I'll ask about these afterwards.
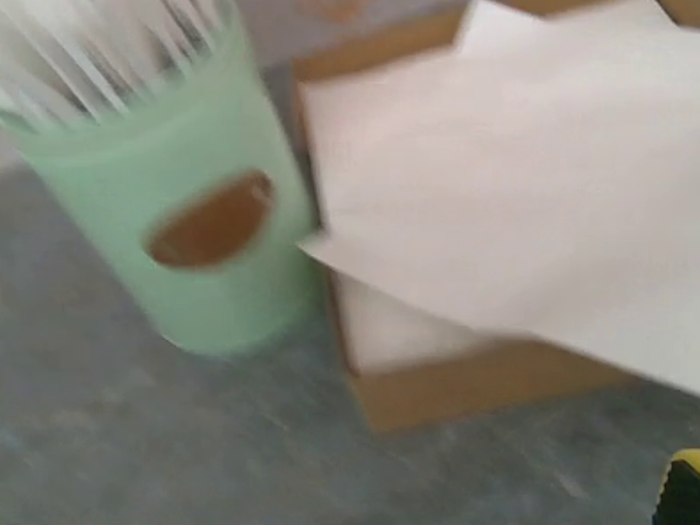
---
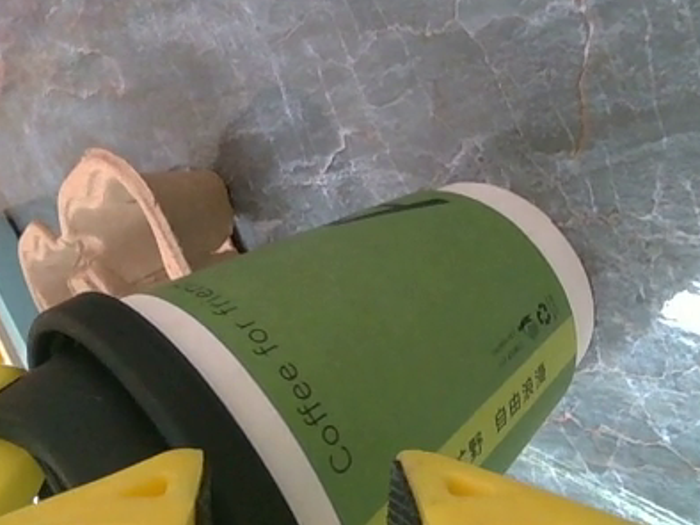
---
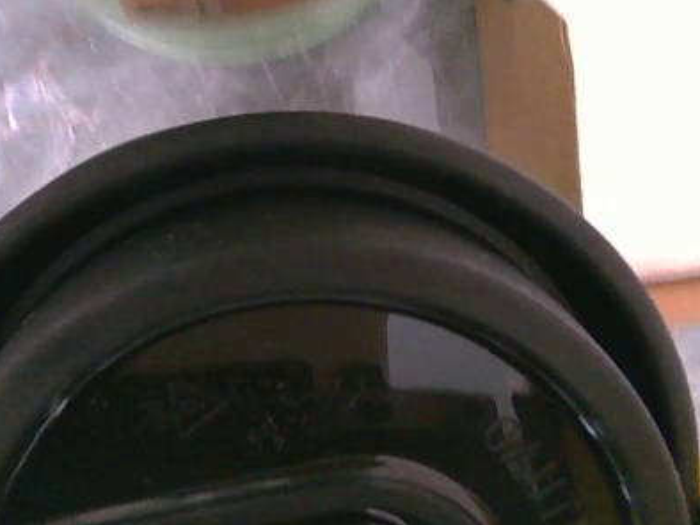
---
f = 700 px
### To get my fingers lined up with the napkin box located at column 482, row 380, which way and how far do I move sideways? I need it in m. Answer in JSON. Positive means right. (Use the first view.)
{"right_m": 0.068}

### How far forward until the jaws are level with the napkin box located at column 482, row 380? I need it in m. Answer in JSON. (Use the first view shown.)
{"answer_m": 0.154}

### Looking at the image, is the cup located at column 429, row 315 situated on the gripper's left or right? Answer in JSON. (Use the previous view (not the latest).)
{"answer": "right"}

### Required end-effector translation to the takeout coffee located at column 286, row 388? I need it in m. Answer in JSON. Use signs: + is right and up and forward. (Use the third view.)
{"right_m": -0.002, "up_m": 0.035, "forward_m": -0.023}

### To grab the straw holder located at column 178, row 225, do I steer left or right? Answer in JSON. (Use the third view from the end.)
{"answer": "left"}

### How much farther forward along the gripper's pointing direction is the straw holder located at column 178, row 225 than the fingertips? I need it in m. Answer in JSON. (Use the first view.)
{"answer_m": 0.182}

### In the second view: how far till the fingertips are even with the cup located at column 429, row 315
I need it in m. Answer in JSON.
{"answer_m": 0.039}

